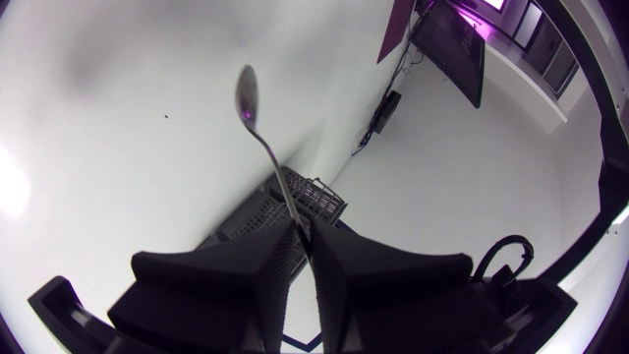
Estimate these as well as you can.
distance camera to the spot at pixel column 397, row 187:
963 millimetres
camera range to the spot at pixel column 191, row 227:
221 millimetres
range to the spot at pixel column 139, row 245:
154 millimetres
